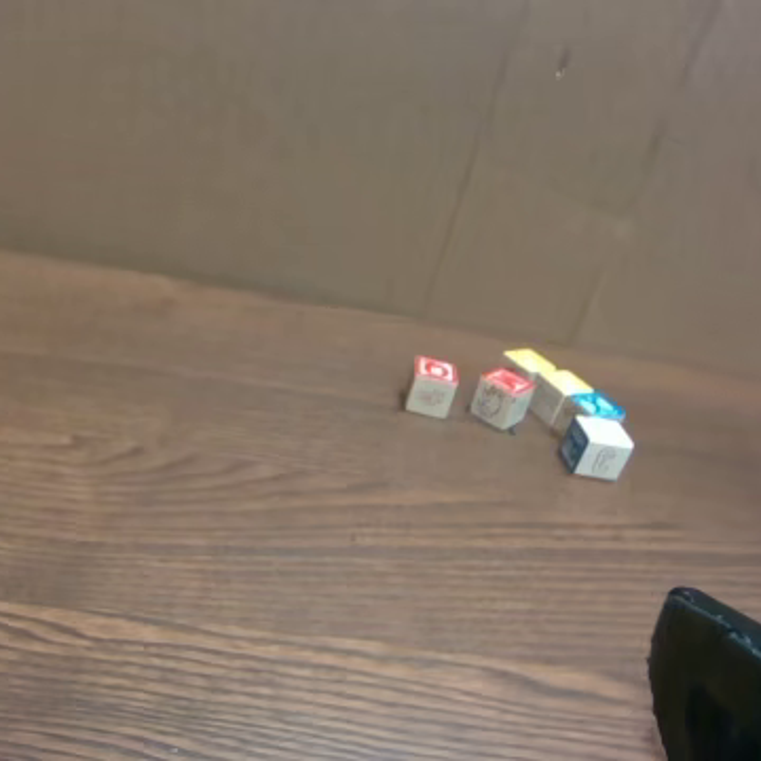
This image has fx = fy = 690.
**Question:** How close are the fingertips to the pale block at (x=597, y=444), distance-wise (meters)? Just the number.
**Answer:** 0.400

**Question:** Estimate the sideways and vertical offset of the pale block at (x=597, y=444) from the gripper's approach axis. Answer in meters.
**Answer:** right by 0.203, then down by 0.157

